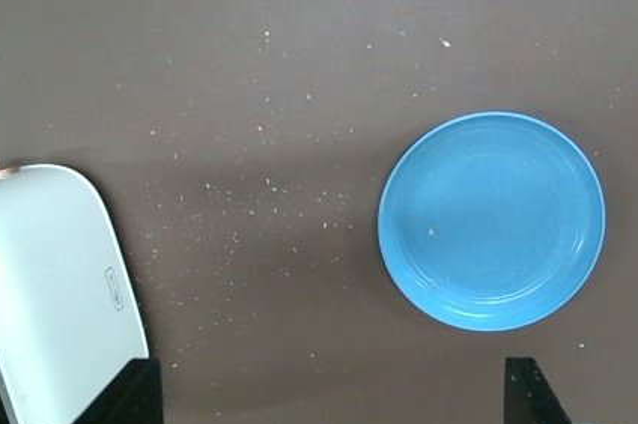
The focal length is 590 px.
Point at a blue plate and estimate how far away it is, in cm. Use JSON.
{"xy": [492, 205], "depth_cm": 52.3}
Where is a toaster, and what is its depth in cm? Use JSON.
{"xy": [8, 280], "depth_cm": 37.4}
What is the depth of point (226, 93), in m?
0.511
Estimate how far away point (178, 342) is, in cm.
54.6
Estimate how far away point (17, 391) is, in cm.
37.4
